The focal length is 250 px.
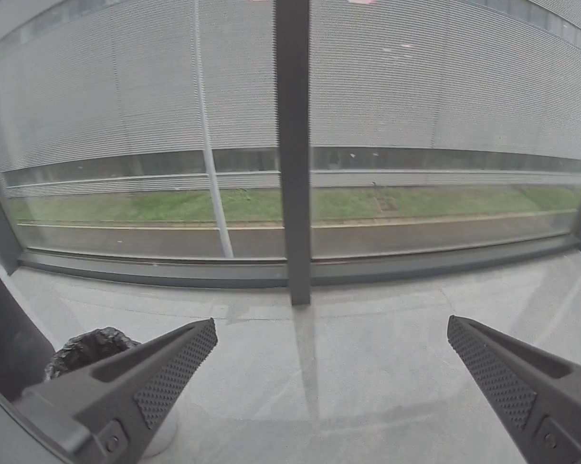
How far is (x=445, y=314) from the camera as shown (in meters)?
0.686

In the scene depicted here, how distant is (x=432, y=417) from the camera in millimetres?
455

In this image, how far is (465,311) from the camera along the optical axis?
0.676m

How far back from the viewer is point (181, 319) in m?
0.753
